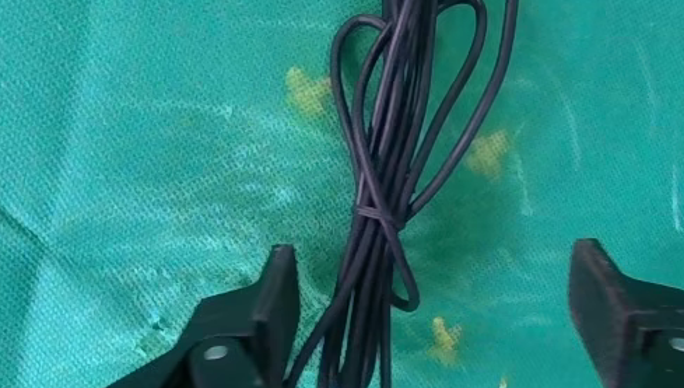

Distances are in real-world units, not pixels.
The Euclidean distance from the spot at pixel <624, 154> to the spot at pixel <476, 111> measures 55 millimetres.
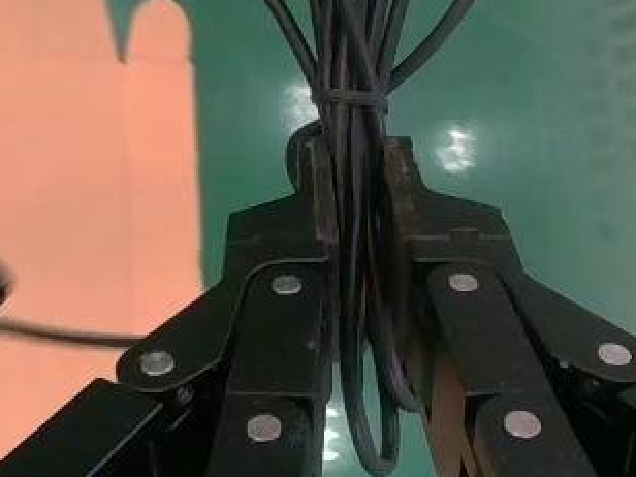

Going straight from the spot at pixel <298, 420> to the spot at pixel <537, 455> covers 23 millimetres.
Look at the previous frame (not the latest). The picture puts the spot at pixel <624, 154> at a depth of 186 millimetres.
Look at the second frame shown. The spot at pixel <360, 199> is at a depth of 146 millimetres.
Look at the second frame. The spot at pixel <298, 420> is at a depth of 92 millimetres.
